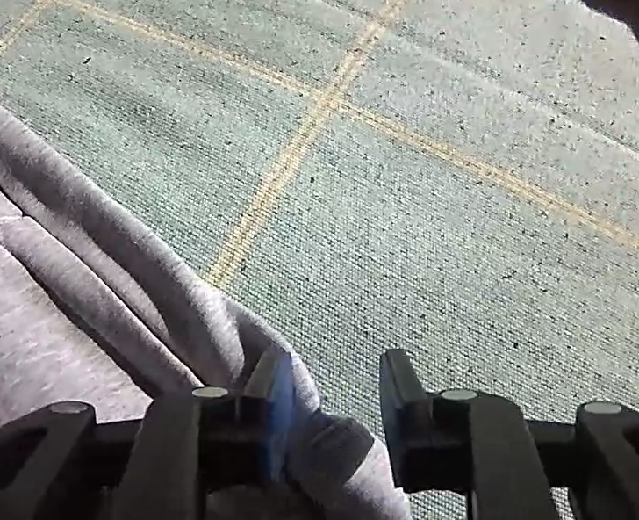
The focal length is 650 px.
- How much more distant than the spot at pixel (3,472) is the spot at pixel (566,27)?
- 21.7 centimeters.
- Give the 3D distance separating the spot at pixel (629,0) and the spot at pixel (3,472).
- 35.6 centimeters.
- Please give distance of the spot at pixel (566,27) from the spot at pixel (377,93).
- 11.1 centimeters.
